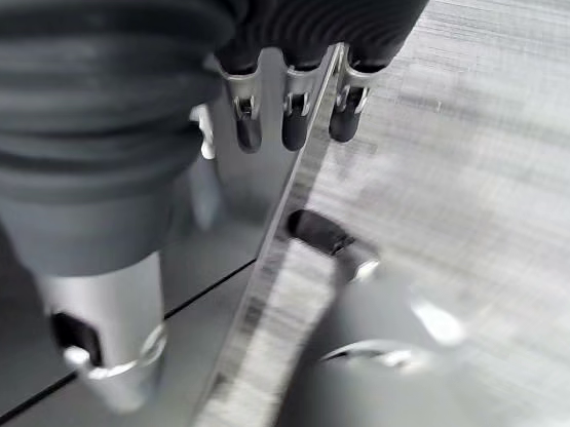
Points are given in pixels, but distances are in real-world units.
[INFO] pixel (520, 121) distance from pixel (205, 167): 23.2 inches.
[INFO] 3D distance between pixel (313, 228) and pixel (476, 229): 10.7 inches.
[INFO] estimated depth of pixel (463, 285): 22.8 inches.
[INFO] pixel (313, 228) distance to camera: 24.3 inches.
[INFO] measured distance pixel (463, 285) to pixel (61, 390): 23.7 inches.
